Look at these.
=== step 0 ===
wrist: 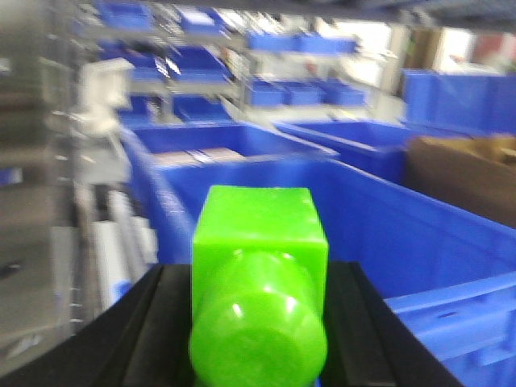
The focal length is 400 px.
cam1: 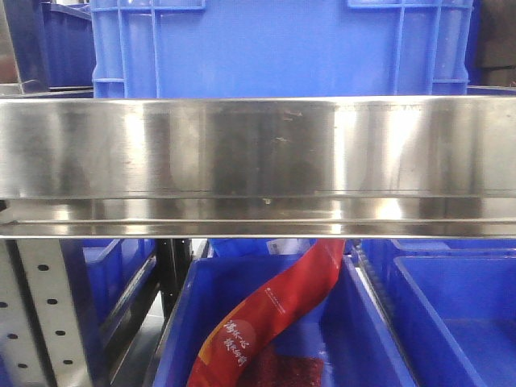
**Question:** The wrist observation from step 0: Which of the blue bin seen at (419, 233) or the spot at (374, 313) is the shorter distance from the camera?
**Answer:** the spot at (374, 313)

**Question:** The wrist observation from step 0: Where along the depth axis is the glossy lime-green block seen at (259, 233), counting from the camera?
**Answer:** approximately 9.4 centimetres

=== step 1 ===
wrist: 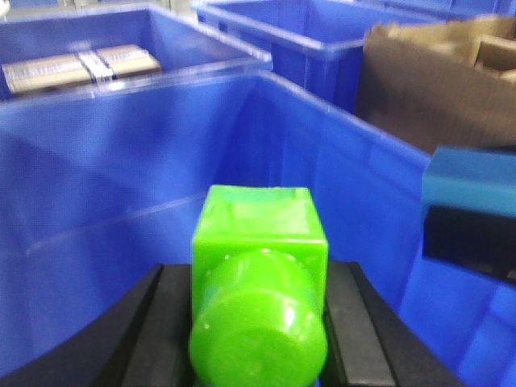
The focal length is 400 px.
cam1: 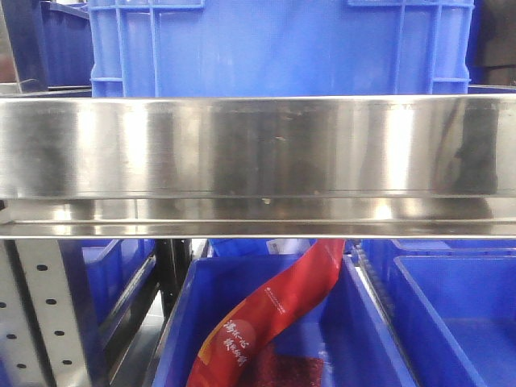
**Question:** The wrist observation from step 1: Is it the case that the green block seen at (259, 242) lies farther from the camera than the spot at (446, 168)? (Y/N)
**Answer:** N

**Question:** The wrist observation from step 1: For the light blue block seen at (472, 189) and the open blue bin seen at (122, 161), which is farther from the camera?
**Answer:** the open blue bin

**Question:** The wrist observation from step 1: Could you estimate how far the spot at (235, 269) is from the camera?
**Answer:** approximately 8.5 centimetres

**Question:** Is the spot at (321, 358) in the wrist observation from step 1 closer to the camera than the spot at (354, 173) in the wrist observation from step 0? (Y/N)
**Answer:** Y

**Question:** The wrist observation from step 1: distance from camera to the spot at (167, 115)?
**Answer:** approximately 44.0 centimetres

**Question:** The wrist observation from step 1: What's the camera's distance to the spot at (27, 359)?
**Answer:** approximately 35.2 centimetres

